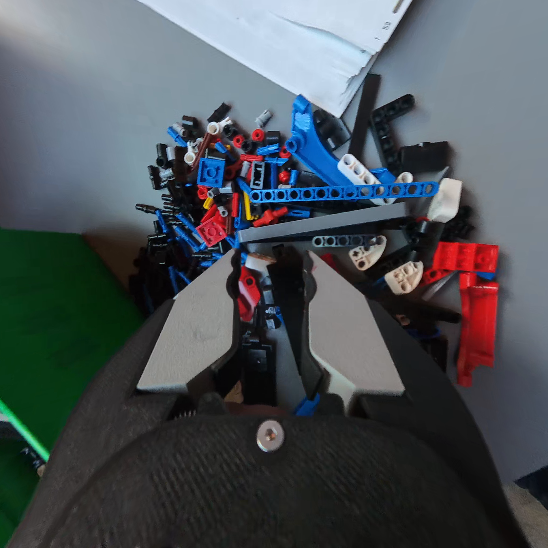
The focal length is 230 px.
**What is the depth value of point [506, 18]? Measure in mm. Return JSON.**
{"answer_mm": 121}

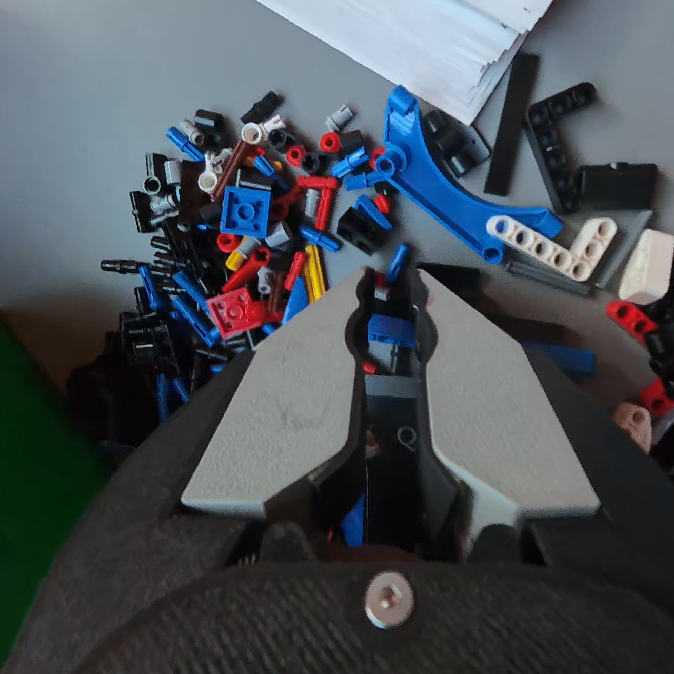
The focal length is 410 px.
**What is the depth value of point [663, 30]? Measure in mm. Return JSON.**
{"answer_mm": 118}

